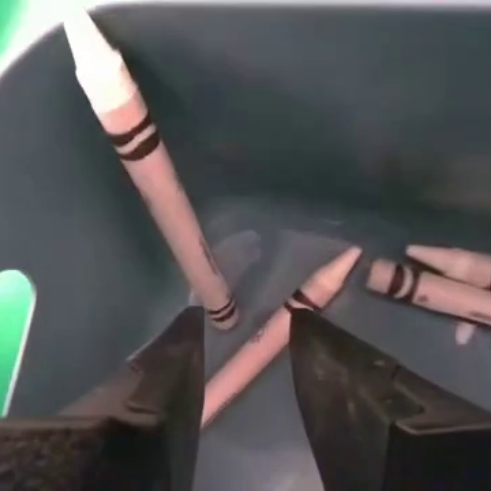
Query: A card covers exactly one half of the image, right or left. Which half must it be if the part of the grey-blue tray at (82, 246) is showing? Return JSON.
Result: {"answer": "right"}
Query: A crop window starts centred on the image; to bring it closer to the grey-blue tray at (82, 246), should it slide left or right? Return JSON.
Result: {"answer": "left"}
